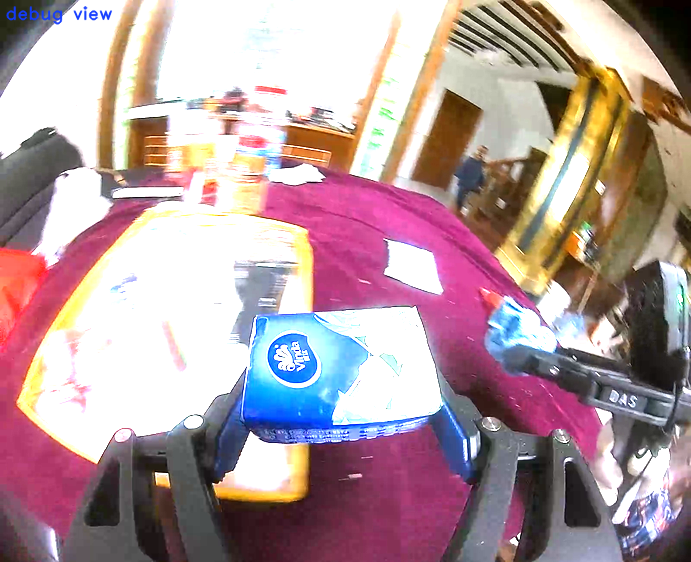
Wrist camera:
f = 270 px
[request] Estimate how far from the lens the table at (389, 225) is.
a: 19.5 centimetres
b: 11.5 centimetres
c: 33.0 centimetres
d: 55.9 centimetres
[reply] d
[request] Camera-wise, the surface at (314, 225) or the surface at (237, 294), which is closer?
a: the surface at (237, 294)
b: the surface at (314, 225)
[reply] a
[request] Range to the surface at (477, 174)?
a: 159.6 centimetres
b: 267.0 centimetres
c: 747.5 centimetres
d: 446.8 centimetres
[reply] b
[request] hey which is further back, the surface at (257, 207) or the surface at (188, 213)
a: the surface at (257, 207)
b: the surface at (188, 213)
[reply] a
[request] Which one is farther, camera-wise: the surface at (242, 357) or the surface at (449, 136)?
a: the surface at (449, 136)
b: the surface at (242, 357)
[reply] a
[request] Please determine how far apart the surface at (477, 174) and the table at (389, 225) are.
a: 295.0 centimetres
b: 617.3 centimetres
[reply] a
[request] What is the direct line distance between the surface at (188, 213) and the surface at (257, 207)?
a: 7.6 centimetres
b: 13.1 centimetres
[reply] b
